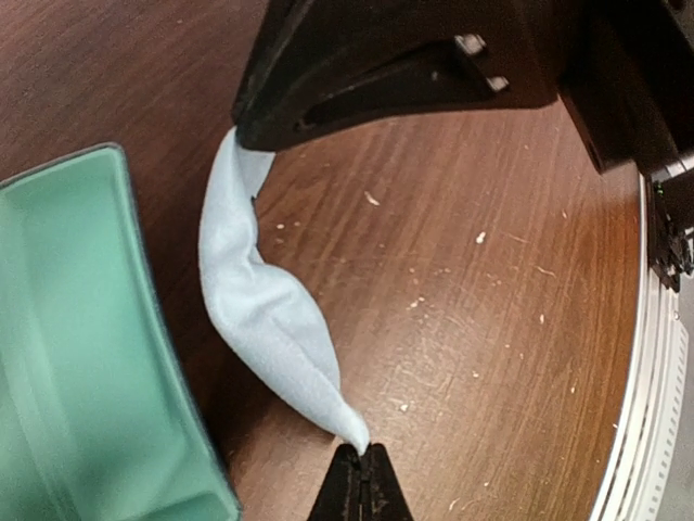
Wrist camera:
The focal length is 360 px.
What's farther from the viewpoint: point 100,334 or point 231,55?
Comparing point 231,55 and point 100,334, the more distant object is point 231,55.
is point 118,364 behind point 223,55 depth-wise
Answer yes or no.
no
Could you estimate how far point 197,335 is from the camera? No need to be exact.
In camera coordinates, point 197,335 has a depth of 0.14 m.
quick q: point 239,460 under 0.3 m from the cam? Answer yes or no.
yes
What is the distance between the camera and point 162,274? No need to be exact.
Seen from the camera, point 162,274 lies at a depth of 0.14 m.
